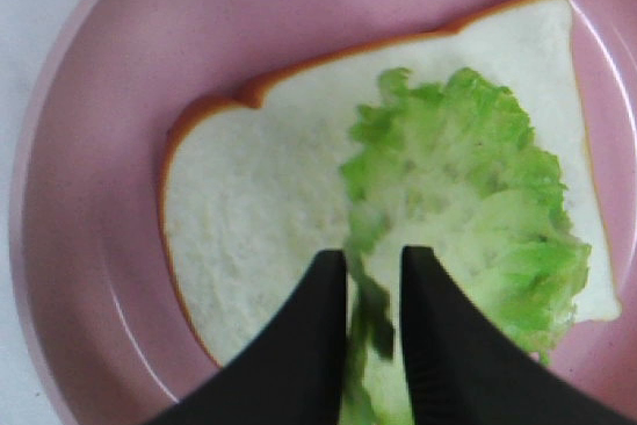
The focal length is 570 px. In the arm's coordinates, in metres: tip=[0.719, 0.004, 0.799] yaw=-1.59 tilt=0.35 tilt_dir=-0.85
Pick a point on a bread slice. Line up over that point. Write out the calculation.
Bread slice: at (255, 199)
Going straight down, the gripper lands at: (330, 236)
Error right in the picture ≈ -0.019 m
Error up in the picture ≈ 0.011 m
Picture right, in the arm's axes = (cos(yaw), sin(yaw)) = (cos(-1.59), sin(-1.59)) = (-0.019, -1.000)
Picture up, in the arm's axes = (-sin(yaw), cos(yaw)) = (1.000, -0.019)
Move = error right × picture right + error up × picture up = -0.019 × (-0.019, -1.000) + 0.011 × (1.000, -0.019) = (0.011, 0.019) m
Target = tip + move = (0.719, 0.004) + (0.011, 0.019) = (0.730, 0.023) m
Distance to move = √(0.011² + 0.019²) = 0.022 m
Lined up before moving (within 0.02 m)? 0.022 ≥ 0.02, so no
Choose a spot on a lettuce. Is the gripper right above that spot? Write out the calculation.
Lettuce: at (464, 187)
Going straight down, the gripper lands at: (330, 236)
Error right in the picture ≈ 0.039 m
Error up in the picture ≈ 0.013 m
Picture right, in the arm's axes = (cos(yaw), sin(yaw)) = (cos(-1.59), sin(-1.59)) = (-0.019, -1.000)
Picture up, in the arm's axes = (-sin(yaw), cos(yaw)) = (1.000, -0.019)
Move = error right × picture right + error up × picture up = 0.039 × (-0.019, -1.000) + 0.013 × (1.000, -0.019) = (0.012, -0.039) m
Target = tip + move = (0.719, 0.004) + (0.012, -0.039) = (0.731, -0.035) m
Distance to move = √(0.012² + (-0.039)²) = 0.041 m
Lined up (within 0.02 m)? 0.041 ≥ 0.02, so no
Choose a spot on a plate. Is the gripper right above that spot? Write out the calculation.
Plate: at (105, 117)
Going straight down, the gripper lands at: (330, 236)
Error right in the picture ≈ -0.058 m
Error up in the picture ≈ 0.031 m
Picture right, in the arm's axes = (cos(yaw), sin(yaw)) = (cos(-1.59), sin(-1.59)) = (-0.019, -1.000)
Picture up, in the arm's axes = (-sin(yaw), cos(yaw)) = (1.000, -0.019)
Move = error right × picture right + error up × picture up = -0.058 × (-0.019, -1.000) + 0.031 × (1.000, -0.019) = (0.032, 0.057) m
Target = tip + move = (0.719, 0.004) + (0.032, 0.057) = (0.751, 0.061) m
Distance to move = √(0.032² + 0.057²) = 0.065 m
Lined up (within 0.02 m)? 0.065 ≥ 0.02, so no
